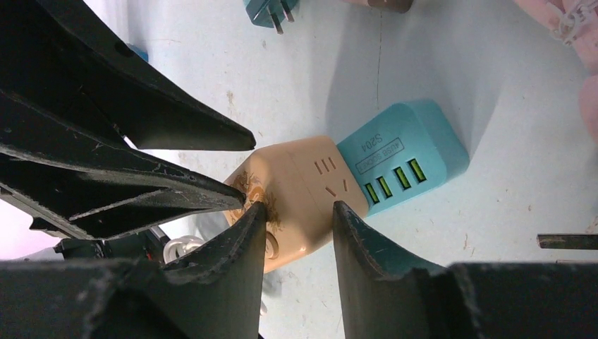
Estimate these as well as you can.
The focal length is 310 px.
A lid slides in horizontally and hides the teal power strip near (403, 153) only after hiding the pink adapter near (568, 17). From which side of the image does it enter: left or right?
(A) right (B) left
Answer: (A)
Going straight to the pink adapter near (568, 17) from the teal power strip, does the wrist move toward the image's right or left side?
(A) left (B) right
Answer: (B)
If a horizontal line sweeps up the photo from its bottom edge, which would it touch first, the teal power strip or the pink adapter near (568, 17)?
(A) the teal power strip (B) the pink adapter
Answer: (A)
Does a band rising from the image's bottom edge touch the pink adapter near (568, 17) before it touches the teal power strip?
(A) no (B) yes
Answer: (A)
